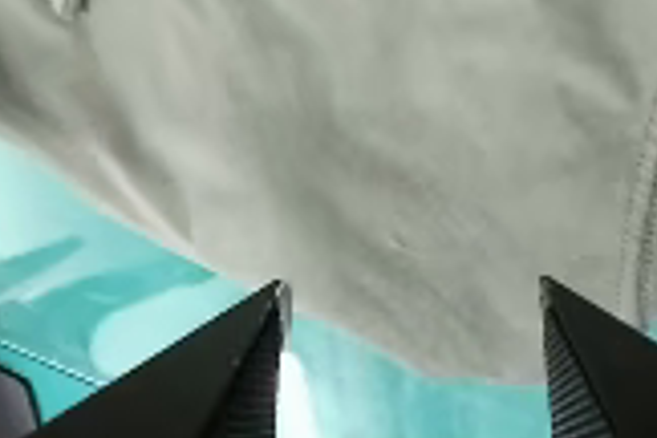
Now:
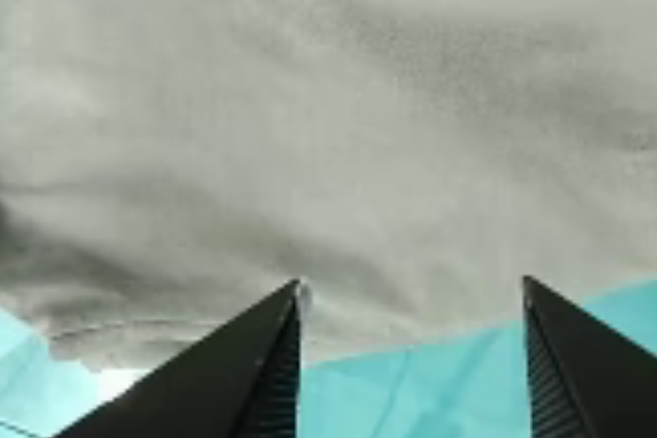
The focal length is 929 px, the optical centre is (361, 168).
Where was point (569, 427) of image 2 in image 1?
on the gripper
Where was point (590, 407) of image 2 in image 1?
on the gripper
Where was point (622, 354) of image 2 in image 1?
on the gripper
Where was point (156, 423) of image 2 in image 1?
on the gripper
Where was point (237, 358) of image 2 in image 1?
on the gripper
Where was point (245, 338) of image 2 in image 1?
on the gripper
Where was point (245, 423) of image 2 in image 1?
on the gripper
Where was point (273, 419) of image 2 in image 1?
on the gripper
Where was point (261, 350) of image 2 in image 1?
on the gripper
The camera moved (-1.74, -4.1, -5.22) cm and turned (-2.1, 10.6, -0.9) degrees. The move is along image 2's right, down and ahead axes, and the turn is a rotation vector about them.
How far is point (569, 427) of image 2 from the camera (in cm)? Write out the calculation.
Match in image 1: it moves with the camera, so can't triangulate
Depth by eye ≈ 13.0 cm
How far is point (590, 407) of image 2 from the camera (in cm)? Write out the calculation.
Match in image 1: it moves with the camera, so can't triangulate
Depth by eye ≈ 12.7 cm
